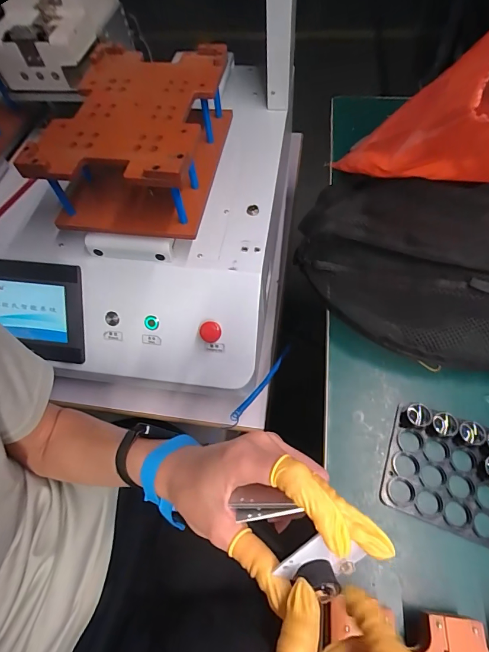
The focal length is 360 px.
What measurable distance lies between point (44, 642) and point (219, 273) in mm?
445

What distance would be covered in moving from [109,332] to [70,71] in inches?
14.57

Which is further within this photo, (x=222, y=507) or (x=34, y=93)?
(x=34, y=93)

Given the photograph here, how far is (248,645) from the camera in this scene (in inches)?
14.84

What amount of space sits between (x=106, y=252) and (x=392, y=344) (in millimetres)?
384

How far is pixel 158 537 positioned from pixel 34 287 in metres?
0.385

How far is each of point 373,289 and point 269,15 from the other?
21.82 inches

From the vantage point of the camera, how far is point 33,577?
369 millimetres

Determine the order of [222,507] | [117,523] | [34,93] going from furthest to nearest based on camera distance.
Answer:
[34,93] > [117,523] > [222,507]

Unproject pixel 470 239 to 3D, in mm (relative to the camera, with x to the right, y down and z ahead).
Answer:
(259, -99, 417)

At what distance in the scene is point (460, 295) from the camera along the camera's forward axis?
395 millimetres

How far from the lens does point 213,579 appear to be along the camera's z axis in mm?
447

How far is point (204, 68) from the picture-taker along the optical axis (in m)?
0.495

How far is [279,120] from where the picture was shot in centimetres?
67.4

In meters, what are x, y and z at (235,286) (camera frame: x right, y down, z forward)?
(-0.012, -0.053, 0.490)

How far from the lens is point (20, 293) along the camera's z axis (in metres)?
0.533

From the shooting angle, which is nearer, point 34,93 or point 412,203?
point 412,203

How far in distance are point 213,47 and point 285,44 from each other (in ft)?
0.993

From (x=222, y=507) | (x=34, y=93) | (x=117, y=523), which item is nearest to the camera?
(x=222, y=507)

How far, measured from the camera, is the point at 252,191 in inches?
22.14

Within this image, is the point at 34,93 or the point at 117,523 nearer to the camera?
the point at 117,523

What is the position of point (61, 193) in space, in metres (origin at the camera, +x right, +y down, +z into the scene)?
(-0.230, -0.167, 0.457)

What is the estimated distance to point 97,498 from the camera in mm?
444
